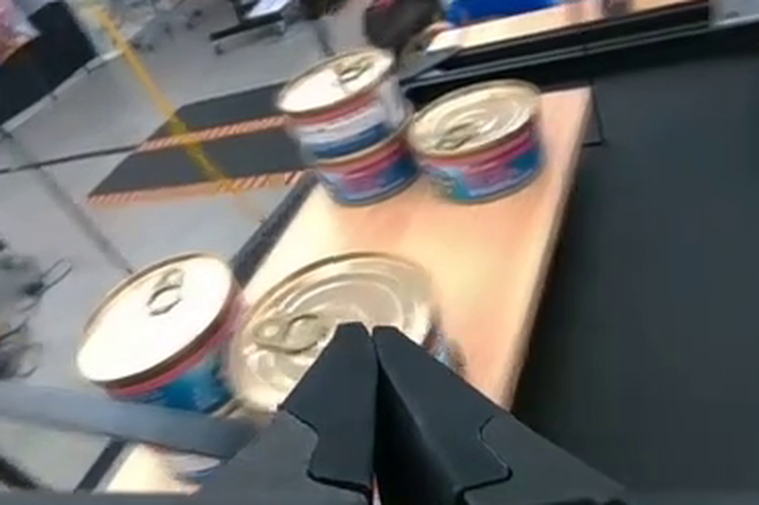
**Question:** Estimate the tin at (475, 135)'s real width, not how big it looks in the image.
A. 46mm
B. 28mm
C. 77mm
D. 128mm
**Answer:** C

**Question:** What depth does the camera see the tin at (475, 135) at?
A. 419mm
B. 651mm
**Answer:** A

